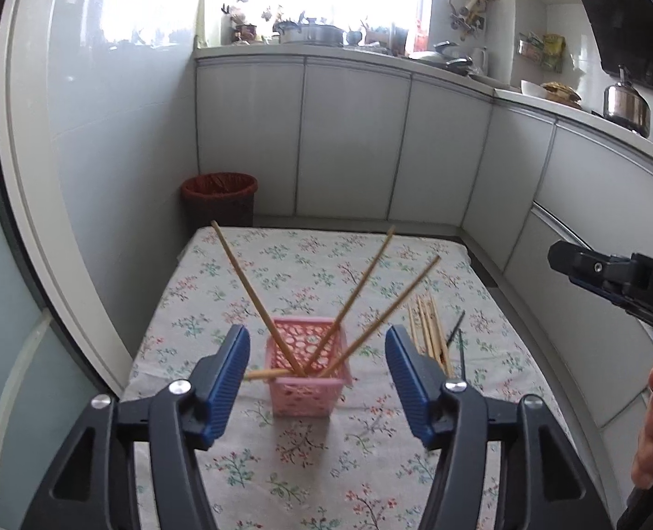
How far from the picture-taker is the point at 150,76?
490 millimetres

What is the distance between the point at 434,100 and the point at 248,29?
1025mm

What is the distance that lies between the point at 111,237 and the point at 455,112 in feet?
4.01

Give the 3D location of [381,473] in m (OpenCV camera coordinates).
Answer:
(0.060, 0.222, 0.237)

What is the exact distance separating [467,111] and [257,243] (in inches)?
39.82

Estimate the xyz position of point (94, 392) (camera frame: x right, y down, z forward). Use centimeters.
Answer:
(-31.5, 17.8, 26.0)

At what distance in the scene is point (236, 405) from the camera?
0.29m

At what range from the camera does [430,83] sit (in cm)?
87.3

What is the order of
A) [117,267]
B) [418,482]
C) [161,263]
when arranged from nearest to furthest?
[418,482] → [117,267] → [161,263]

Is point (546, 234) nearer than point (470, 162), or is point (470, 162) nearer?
point (546, 234)

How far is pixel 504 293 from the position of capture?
3.264ft

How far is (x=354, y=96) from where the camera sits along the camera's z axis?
0.89 metres

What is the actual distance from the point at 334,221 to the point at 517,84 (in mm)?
1287

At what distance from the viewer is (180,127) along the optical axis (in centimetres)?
75.5

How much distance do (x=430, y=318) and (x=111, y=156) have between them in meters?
0.68

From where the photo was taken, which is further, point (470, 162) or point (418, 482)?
point (470, 162)

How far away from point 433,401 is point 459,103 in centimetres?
121.1

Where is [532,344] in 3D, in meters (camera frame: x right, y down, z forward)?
(0.738, 0.285, 0.790)

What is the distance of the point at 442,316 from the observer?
0.44 m

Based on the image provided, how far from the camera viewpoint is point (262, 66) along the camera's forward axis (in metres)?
0.79

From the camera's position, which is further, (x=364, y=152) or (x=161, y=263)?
(x=364, y=152)

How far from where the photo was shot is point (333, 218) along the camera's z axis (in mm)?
1197

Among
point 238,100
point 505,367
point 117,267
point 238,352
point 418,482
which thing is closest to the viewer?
point 238,352
